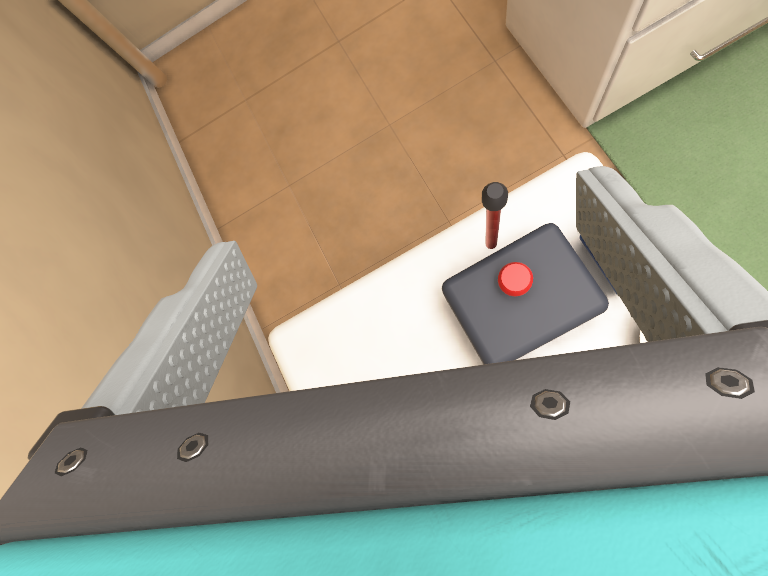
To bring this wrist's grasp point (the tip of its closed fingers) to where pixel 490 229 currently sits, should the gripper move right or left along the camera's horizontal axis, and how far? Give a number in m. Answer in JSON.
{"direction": "right", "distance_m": 0.120}

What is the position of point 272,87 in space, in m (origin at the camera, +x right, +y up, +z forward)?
(-0.458, 0.823, 1.865)

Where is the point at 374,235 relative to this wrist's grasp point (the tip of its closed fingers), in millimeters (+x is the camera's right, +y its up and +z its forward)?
(-40, 173, 1500)

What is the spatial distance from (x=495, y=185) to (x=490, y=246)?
0.170m

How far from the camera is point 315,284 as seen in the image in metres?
1.662

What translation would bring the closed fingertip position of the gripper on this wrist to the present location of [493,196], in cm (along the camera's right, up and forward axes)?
(10.1, 7.1, 29.2)

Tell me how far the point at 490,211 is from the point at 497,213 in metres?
0.010

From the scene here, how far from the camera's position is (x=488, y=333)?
0.597 m

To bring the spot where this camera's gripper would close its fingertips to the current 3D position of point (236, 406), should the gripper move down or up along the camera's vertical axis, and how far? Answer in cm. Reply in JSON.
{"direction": "down", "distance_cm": 3.7}

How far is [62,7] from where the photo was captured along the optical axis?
1.585m

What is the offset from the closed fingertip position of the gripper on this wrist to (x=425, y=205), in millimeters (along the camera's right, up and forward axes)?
(143, 278, 1481)

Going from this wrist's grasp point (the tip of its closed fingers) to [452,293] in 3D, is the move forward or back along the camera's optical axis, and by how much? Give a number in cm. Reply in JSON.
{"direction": "forward", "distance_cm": 46.6}

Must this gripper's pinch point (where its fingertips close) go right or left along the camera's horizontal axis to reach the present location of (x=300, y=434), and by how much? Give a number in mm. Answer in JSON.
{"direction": "left", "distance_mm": 17}

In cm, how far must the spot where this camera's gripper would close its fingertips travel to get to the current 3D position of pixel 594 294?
50.2

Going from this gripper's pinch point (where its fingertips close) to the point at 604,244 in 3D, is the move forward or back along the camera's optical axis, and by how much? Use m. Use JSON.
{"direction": "back", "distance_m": 0.031}

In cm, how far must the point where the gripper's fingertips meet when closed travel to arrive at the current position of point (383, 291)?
55.9

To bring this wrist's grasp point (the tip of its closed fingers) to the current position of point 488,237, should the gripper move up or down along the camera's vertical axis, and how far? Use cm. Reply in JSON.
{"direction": "up", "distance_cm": 4.5}

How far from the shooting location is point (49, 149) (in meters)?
1.093

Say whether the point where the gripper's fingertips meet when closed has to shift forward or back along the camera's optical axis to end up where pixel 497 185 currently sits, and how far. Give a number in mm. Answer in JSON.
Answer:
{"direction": "forward", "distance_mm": 293}
